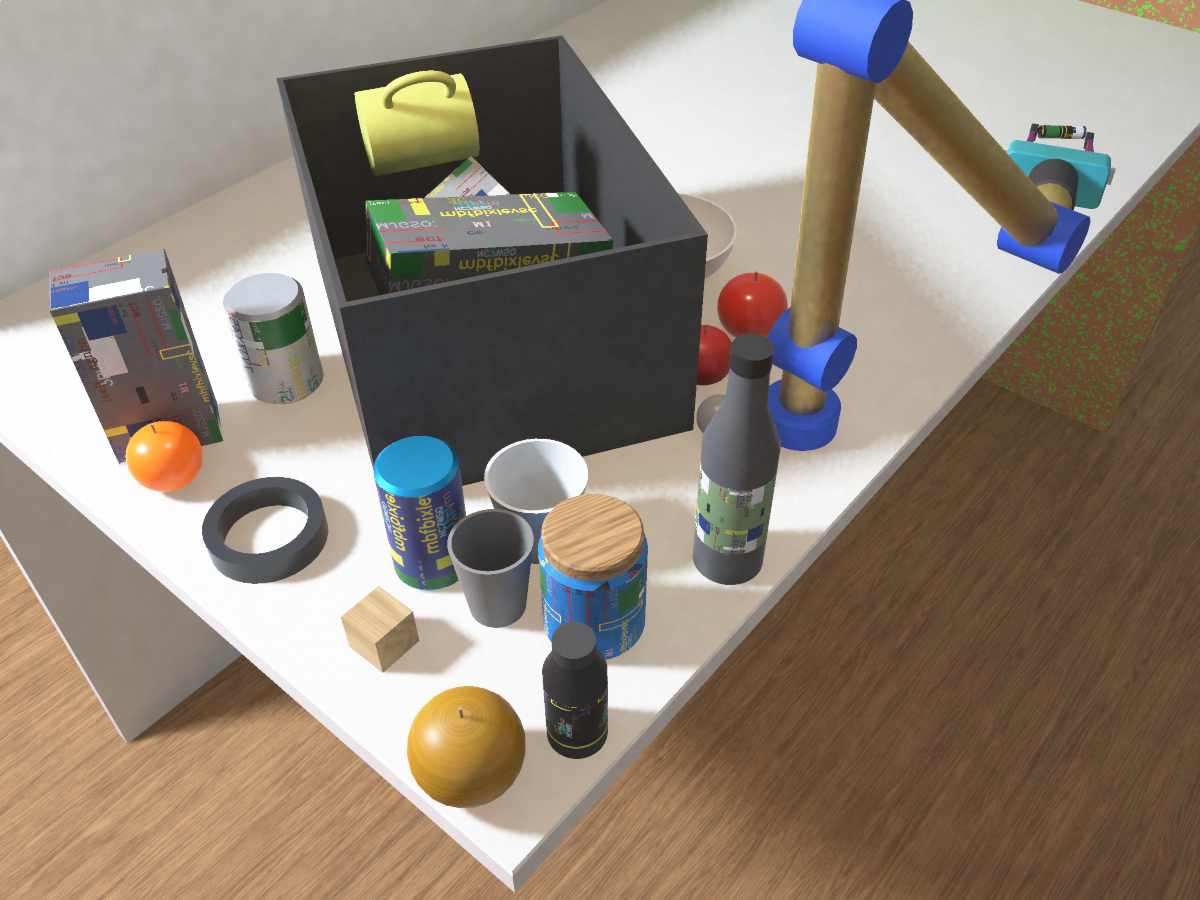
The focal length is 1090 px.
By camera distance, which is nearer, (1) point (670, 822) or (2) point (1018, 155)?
(2) point (1018, 155)

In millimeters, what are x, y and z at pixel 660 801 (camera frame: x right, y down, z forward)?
(89, 520, 1606)

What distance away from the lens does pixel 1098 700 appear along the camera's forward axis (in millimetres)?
1724

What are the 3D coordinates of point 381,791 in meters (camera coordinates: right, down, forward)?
(-0.326, 0.509, 1.620)

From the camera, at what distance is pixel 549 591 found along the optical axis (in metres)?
0.81

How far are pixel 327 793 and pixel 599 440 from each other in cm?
89.9

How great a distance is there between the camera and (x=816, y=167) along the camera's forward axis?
2.701 feet

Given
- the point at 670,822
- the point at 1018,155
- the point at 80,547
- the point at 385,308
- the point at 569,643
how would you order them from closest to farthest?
the point at 569,643, the point at 385,308, the point at 1018,155, the point at 80,547, the point at 670,822

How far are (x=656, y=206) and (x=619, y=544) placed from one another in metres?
0.34

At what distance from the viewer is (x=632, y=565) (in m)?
0.79

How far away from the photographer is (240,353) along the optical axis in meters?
1.03

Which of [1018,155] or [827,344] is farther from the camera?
[1018,155]

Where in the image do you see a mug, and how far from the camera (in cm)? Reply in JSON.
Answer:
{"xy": [417, 122], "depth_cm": 104.0}

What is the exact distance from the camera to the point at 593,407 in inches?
38.45

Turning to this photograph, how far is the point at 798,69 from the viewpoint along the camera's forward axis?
1.58 metres

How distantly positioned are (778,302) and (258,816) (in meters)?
1.09

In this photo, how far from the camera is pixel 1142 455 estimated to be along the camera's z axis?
211.3 centimetres

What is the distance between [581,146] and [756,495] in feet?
1.67
